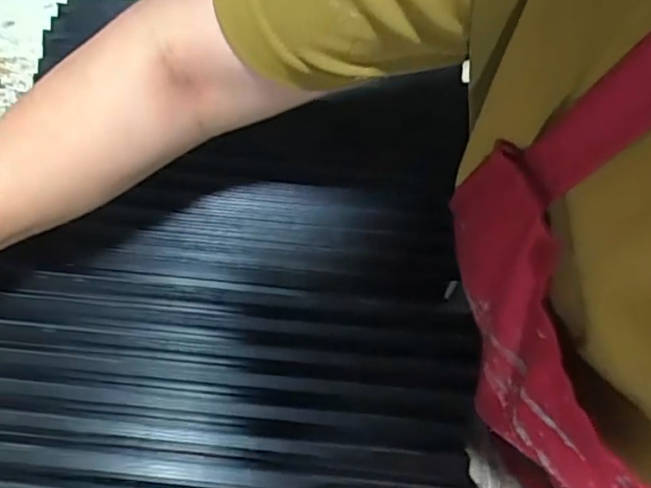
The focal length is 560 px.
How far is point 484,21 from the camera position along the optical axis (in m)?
0.232

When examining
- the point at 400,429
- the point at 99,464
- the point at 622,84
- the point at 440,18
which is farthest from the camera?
the point at 400,429

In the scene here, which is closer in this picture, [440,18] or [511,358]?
[440,18]

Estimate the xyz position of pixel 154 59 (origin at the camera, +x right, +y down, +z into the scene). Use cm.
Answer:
(-8.7, -9.3, 27.5)

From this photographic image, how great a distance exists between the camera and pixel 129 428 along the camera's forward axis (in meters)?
0.325

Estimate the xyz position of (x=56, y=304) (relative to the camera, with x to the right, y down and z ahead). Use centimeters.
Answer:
(-18.1, 4.1, 35.1)

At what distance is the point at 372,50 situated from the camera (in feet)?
0.836

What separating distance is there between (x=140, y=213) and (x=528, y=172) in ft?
0.905

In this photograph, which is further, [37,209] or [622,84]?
[37,209]

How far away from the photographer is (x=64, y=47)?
49.5cm

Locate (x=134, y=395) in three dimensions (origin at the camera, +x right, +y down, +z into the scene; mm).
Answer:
(-121, 96, 336)

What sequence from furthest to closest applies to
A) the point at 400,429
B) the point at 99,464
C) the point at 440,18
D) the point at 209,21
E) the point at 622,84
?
1. the point at 400,429
2. the point at 99,464
3. the point at 209,21
4. the point at 440,18
5. the point at 622,84

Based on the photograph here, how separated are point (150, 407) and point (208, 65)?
206 mm

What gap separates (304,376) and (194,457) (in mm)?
85

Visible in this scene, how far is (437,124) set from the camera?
0.465m

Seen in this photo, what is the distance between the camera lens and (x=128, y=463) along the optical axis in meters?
0.314

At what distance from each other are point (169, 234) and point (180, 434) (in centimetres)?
15.1

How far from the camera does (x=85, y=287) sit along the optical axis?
0.365 metres

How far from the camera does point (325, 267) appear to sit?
1.382 feet

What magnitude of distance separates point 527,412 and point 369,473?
0.116m

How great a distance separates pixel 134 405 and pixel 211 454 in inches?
2.24

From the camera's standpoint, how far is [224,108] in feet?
0.983

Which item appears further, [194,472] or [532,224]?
[194,472]
